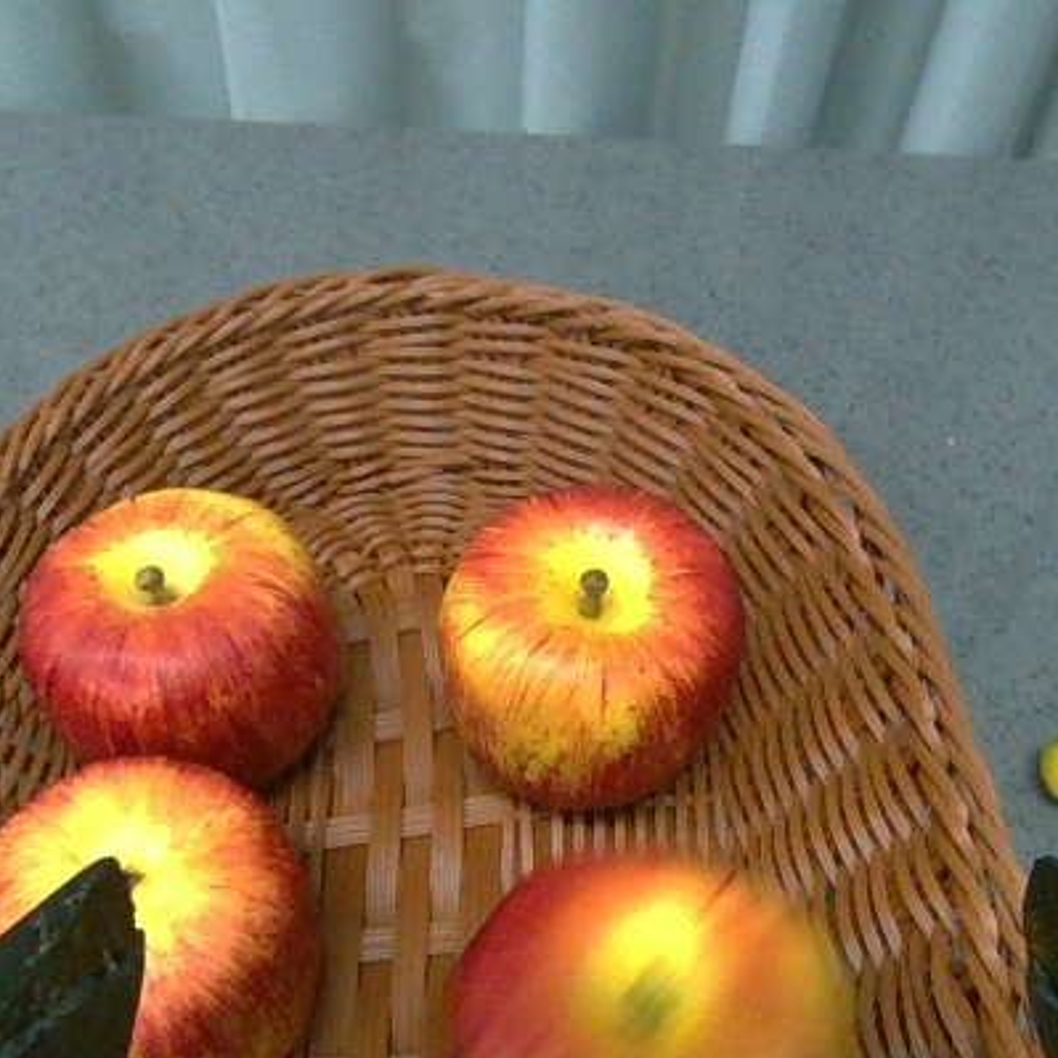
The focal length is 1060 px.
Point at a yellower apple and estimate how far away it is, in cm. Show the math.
Location: (589, 635)
Endpoints: (591, 486), (591, 807)
Apparent size = 807 − 486 = 321 px
True size ≈ 7.3 cm
Depth = focal length × true size ÷ apparent size = 1060 × 7.3 ÷ 321 = 24.1 cm
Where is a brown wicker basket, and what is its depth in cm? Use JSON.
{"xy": [391, 404], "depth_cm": 32.3}
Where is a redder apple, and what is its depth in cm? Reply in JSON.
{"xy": [650, 1019], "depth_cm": 16.4}
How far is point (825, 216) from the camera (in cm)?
45.7
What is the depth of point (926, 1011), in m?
0.198
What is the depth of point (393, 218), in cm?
45.1
